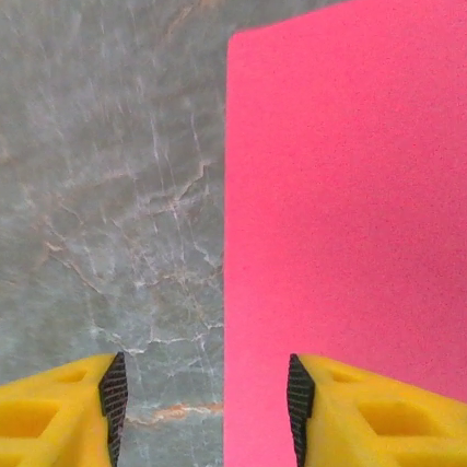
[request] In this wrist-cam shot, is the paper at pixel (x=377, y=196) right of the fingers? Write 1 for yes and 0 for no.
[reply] 1
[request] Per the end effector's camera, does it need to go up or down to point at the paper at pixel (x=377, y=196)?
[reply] up
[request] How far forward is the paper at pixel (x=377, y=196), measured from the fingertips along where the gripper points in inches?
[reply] 2.3
